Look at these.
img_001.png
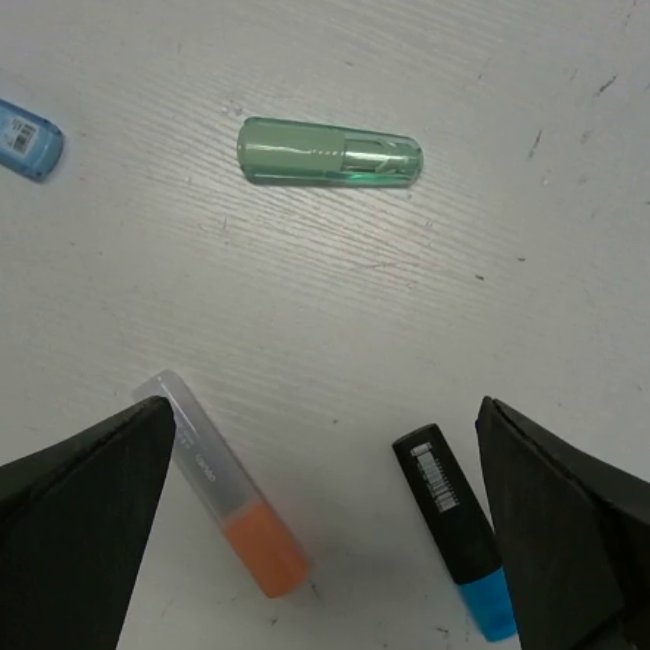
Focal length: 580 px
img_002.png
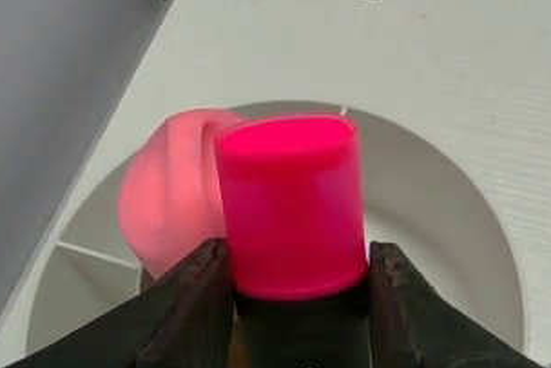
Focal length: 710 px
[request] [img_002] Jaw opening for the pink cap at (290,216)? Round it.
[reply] Approx. 0.03 m.
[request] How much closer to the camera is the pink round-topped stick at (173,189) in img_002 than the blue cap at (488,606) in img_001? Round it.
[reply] 0.12 m.
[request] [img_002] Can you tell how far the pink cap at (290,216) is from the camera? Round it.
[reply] Approx. 0.13 m.
